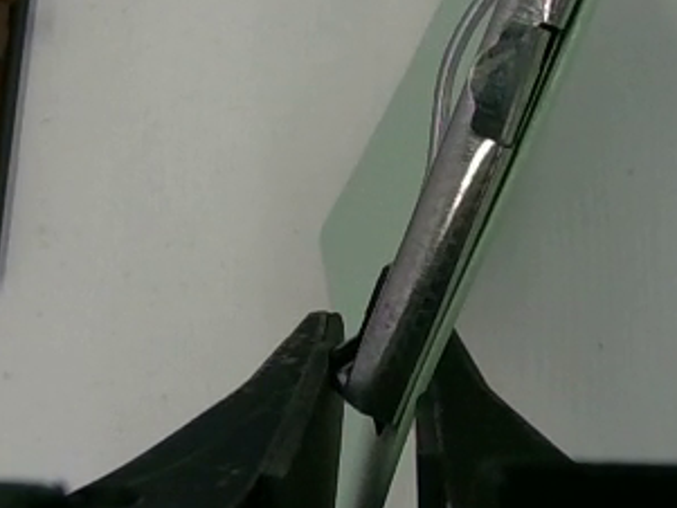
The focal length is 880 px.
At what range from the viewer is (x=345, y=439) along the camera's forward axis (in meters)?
0.11

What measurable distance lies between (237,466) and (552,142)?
32.2cm

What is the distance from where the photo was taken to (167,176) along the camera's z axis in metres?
0.45

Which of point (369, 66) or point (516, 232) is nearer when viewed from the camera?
point (516, 232)

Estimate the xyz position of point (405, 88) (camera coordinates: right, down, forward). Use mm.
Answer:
(32, -78, 410)

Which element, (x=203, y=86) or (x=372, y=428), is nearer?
(x=372, y=428)

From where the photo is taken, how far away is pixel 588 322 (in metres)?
0.36

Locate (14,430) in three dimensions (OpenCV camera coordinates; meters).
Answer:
(-0.159, 0.087, 0.449)

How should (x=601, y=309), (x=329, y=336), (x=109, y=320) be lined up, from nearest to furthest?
(x=329, y=336) < (x=601, y=309) < (x=109, y=320)

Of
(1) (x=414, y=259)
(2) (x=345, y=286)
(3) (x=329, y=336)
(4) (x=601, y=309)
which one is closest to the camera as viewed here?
(1) (x=414, y=259)

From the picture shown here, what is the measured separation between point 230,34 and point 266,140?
0.06 metres

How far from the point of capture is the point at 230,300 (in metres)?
0.42

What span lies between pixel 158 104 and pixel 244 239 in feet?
0.29

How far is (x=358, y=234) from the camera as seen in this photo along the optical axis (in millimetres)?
405

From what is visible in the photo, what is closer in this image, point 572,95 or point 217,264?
point 572,95

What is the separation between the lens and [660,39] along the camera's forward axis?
37.4cm

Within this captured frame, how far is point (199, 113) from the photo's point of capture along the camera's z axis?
1.465 ft

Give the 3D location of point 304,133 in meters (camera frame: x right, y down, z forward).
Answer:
(-0.016, -0.058, 0.424)

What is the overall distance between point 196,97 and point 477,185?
0.37 m

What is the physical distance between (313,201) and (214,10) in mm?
119

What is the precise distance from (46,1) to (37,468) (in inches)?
9.80

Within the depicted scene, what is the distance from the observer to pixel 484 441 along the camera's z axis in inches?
3.57

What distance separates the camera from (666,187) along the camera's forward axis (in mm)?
361
